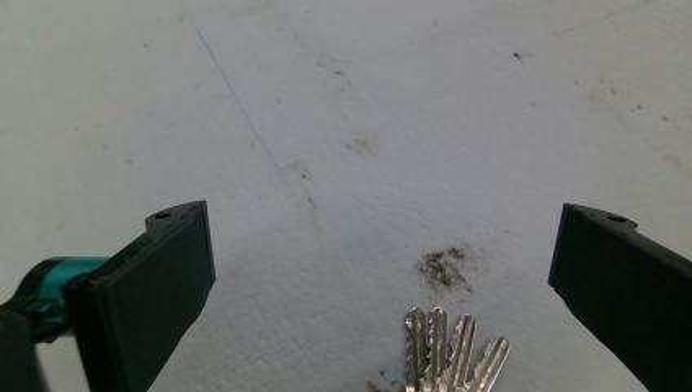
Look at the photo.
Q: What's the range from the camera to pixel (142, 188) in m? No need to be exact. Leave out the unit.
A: 0.16
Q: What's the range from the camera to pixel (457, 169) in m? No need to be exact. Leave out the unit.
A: 0.17
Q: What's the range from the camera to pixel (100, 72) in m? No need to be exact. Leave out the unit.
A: 0.20
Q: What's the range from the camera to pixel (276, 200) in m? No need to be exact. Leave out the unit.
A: 0.16
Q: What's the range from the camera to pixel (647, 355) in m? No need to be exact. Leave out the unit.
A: 0.07
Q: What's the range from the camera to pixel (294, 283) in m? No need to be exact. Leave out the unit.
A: 0.14
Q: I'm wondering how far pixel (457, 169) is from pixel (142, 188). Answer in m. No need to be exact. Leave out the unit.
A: 0.15
